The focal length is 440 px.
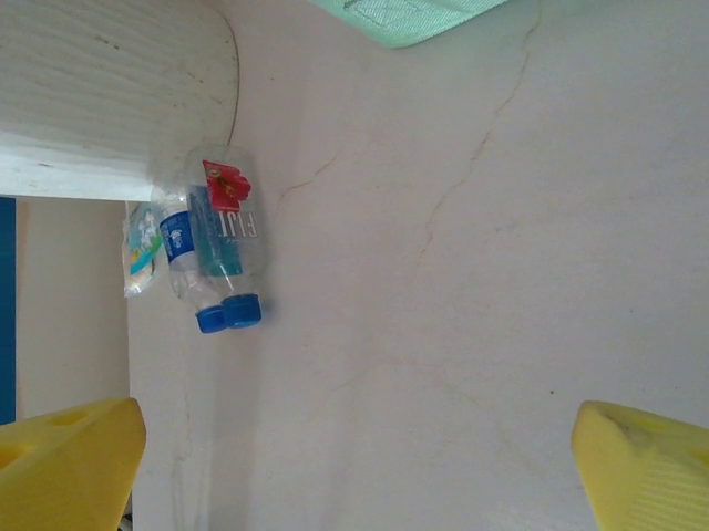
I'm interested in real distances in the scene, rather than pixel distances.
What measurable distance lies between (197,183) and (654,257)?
1.078 feet

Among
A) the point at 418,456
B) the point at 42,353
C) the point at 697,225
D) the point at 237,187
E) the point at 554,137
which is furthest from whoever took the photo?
the point at 42,353

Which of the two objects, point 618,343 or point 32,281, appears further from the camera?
point 32,281

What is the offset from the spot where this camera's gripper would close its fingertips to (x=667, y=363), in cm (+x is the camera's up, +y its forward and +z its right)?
(-0.7, 8.7, 13.1)

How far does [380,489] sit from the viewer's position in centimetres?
29.1

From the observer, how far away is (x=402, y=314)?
28.1 centimetres

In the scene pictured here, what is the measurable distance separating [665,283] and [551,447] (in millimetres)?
94

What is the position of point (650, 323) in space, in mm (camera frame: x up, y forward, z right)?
(-25, 185, 128)

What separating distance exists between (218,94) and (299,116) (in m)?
0.107

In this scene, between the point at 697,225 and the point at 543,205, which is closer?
the point at 697,225

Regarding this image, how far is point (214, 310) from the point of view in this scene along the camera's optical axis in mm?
383

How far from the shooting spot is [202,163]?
37.6 centimetres

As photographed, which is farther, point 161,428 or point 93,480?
point 161,428

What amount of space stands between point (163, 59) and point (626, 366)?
403mm

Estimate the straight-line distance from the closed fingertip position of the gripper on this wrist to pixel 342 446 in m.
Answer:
0.245

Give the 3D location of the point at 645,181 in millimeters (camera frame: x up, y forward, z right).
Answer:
(36, 187, 127)

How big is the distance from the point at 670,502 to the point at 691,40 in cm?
19.3

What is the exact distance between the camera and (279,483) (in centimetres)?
37.2

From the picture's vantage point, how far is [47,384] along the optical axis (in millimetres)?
621

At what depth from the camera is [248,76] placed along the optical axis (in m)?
0.421

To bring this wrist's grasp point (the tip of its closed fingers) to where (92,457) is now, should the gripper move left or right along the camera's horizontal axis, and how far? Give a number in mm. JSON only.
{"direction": "left", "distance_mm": 48}

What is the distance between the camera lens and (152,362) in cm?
58.1

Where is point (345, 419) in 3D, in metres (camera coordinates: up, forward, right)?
(-0.112, 0.316, -0.005)

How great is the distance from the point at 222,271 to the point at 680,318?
1.006ft

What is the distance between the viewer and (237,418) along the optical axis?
0.423 metres

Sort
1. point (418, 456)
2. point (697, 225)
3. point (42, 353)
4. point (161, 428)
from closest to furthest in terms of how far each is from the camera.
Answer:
point (697, 225) < point (418, 456) < point (161, 428) < point (42, 353)

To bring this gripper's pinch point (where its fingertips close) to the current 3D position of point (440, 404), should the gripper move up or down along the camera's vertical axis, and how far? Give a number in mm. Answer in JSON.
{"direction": "down", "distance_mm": 49}
